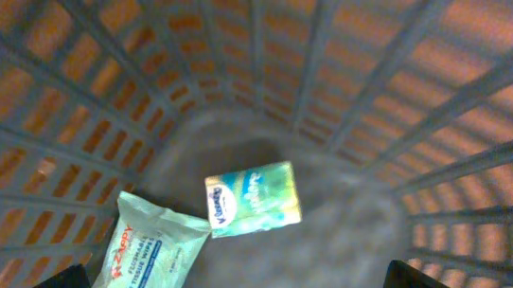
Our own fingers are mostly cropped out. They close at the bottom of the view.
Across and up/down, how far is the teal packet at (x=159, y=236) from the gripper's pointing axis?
left: 6.7 centimeters; down: 9.1 centimeters
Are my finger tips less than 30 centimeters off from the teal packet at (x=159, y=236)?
yes
